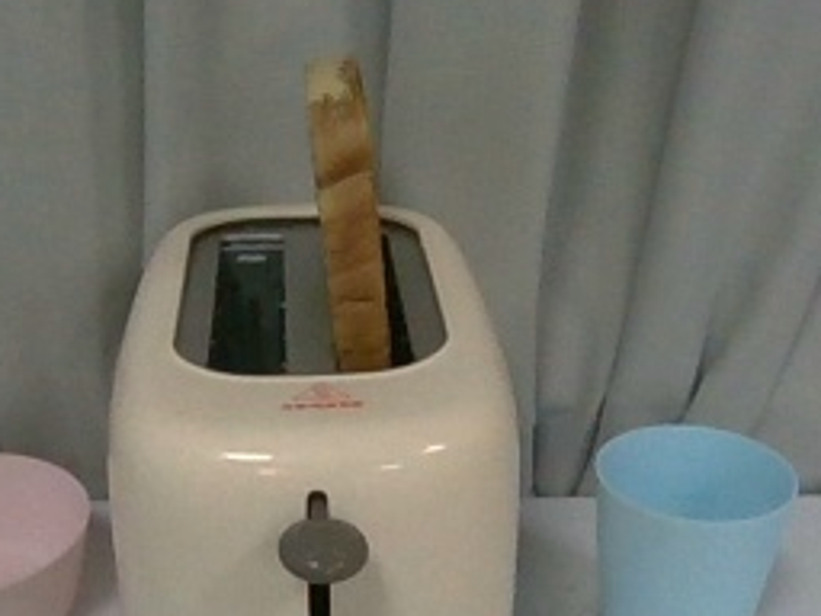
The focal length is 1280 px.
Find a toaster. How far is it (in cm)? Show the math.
Location: (312, 518)
Opposite edges: (113, 524), (517, 524)
Span in the image = 517 − 113 = 404 px
Real span ≈ 12.2 cm
Distance from the camera = focal length × real span ÷ span in the image = 1280 × 12.2 ÷ 404 = 38.7 cm
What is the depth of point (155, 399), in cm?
37.9
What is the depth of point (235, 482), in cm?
36.2
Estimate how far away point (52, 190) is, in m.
0.52
